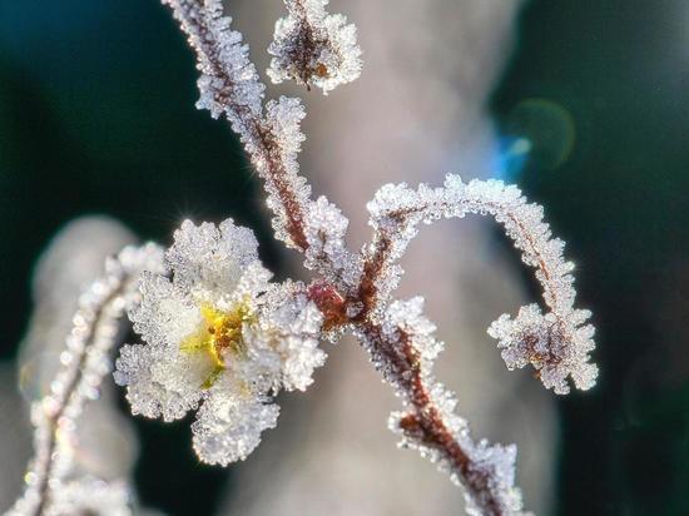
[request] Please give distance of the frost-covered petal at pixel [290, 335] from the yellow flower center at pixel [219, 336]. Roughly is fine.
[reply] 0.01 m
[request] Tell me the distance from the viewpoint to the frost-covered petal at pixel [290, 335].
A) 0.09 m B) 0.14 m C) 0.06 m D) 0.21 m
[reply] C
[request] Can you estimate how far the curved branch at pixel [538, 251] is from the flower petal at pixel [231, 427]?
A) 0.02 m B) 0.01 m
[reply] A
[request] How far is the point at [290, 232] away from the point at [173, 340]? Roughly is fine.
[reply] 0.01 m
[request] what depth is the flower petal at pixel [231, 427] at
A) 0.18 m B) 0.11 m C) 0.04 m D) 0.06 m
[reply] D
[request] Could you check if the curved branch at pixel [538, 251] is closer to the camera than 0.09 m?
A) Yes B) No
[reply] A
